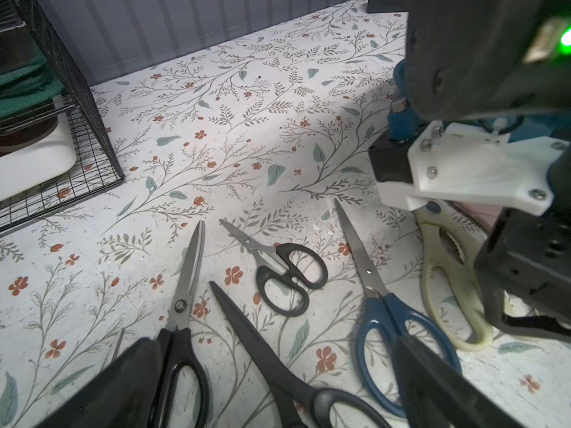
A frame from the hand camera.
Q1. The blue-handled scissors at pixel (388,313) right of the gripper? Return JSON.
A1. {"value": true}

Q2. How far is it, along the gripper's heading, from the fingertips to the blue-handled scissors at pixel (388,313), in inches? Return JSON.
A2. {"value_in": 2.7}

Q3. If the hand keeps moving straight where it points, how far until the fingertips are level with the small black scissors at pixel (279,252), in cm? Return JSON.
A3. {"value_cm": 12.3}

